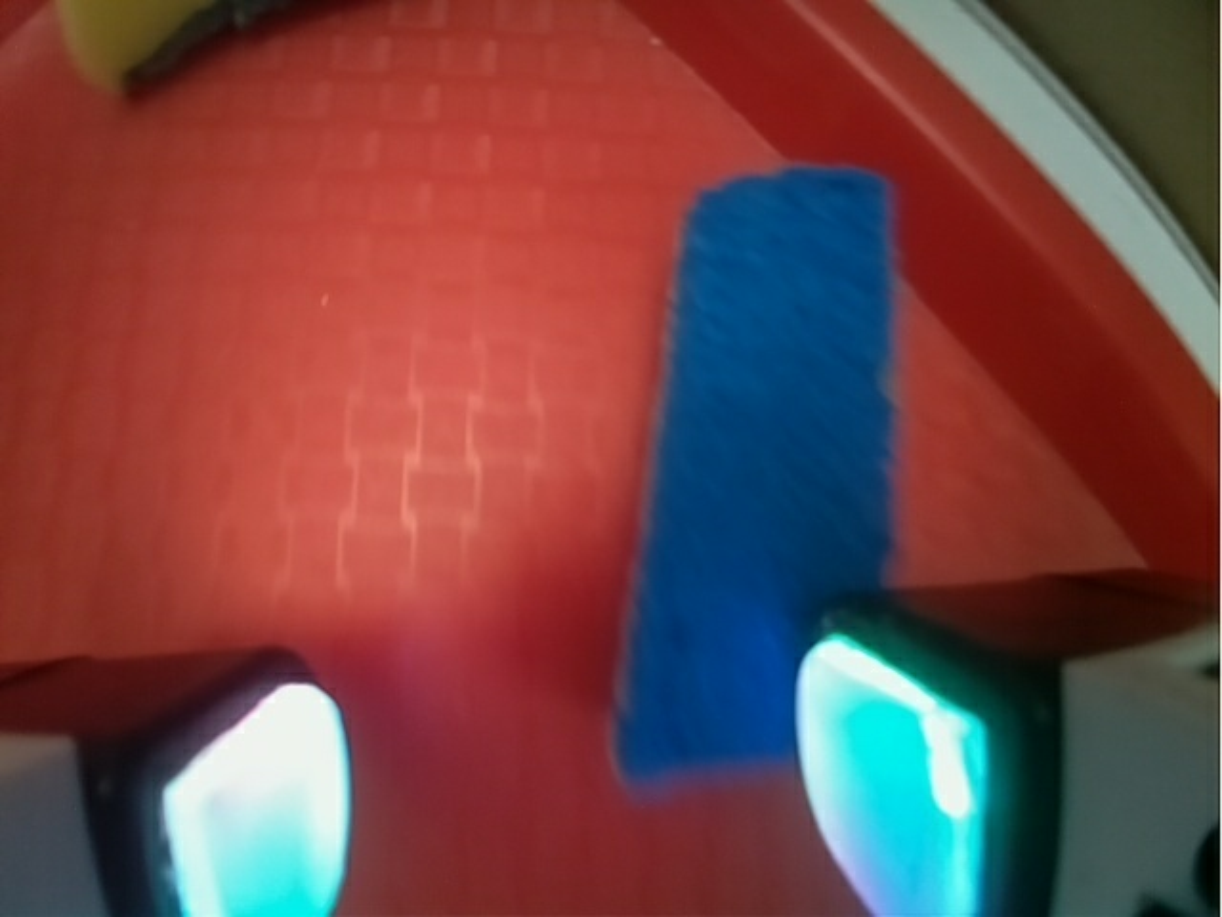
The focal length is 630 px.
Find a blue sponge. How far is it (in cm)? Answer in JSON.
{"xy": [774, 459], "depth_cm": 10.3}
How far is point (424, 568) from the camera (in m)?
0.11
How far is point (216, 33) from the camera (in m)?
0.11
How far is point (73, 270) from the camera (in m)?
0.11
